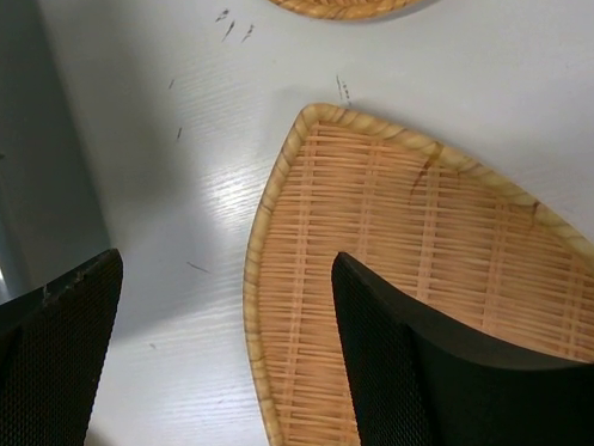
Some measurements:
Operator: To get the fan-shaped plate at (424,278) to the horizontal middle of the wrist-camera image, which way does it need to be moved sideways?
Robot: left
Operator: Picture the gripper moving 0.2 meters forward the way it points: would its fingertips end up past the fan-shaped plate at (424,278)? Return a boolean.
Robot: true
